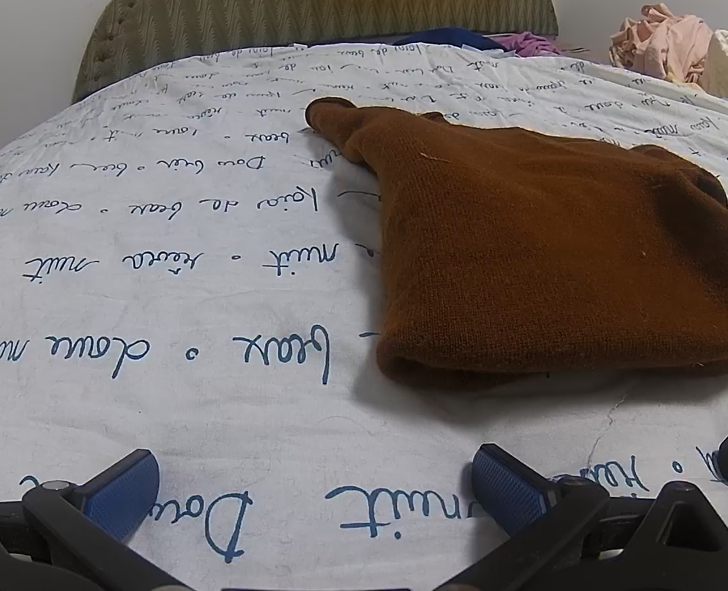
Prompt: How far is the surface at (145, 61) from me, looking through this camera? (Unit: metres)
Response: 1.014 metres

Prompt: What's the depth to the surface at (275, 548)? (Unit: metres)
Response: 0.115 metres

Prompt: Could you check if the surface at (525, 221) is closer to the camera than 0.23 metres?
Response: Yes

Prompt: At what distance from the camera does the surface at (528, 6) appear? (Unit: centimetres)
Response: 185.8 centimetres

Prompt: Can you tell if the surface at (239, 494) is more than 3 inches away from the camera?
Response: Yes

